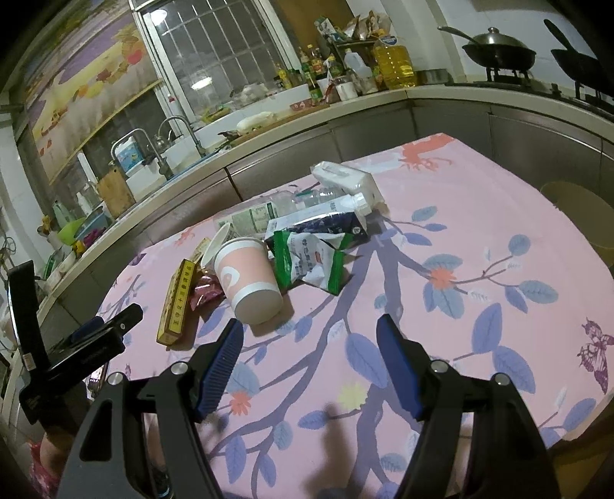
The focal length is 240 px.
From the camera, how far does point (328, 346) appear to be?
0.642 ft

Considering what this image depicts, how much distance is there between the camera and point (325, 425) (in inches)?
5.83

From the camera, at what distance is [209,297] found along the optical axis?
289 millimetres

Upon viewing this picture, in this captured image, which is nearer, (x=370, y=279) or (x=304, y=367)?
(x=304, y=367)

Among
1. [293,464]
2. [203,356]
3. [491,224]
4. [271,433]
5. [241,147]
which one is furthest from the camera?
[241,147]

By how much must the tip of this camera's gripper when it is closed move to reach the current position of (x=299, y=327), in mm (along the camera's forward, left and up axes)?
(93, 10, -27)

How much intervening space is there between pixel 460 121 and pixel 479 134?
0.084 m

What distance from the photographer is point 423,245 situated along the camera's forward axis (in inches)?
9.09

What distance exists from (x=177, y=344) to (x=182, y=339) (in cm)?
1.2

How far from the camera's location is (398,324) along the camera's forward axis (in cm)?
18.3

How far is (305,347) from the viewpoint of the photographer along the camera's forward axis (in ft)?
0.667

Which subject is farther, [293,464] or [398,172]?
[398,172]

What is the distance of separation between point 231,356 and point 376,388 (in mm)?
115

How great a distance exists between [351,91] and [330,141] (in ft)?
1.254

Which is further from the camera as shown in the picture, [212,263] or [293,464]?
[212,263]

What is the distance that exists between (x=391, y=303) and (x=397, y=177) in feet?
0.789

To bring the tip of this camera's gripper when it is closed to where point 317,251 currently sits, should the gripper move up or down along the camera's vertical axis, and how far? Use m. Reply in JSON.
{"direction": "up", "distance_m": 0.047}

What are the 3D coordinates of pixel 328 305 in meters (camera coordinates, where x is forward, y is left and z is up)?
(0.228, -0.019, -0.042)

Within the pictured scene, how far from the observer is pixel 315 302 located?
9.32 inches

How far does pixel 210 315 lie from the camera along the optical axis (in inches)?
11.37

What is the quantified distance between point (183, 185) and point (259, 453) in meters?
0.749

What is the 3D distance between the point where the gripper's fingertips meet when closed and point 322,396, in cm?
7.9

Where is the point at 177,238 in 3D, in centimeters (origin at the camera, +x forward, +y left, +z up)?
(55.7, 34.8, 6.2)

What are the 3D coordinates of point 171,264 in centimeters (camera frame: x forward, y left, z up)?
(45.5, 30.0, -0.4)

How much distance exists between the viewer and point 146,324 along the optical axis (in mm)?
339

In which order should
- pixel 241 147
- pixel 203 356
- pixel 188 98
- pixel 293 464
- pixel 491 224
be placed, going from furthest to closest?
pixel 188 98 → pixel 241 147 → pixel 491 224 → pixel 293 464 → pixel 203 356

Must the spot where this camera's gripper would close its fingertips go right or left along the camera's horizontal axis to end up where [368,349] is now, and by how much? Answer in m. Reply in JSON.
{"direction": "right", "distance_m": 0.048}
